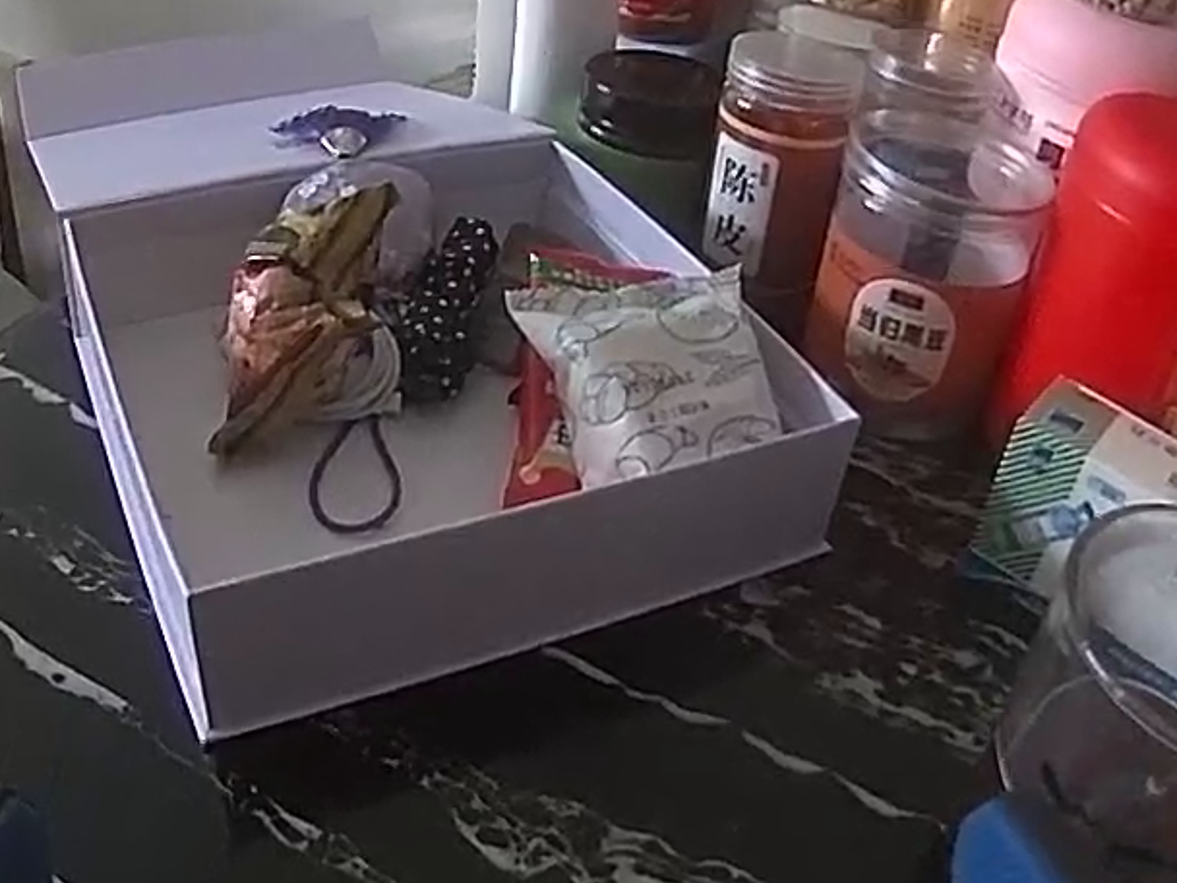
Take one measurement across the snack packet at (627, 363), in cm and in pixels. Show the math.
Actual span ≈ 7.3 cm
Edges: (556, 387), (752, 321)
Span in pixels = sqrt((752 - 556)^2 + (387 - 321)^2) = 207 px
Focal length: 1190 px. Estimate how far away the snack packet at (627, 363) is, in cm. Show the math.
Distance from the camera = focal length * actual span / span in pixels = 1190 * 7.3 / 207 = 42.0 cm
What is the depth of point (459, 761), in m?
0.34
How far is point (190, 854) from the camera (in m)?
0.30
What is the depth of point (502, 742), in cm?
34.3
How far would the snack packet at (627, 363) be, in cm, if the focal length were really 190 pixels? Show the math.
Distance from the camera = focal length * actual span / span in pixels = 190 * 7.3 / 207 = 6.7 cm
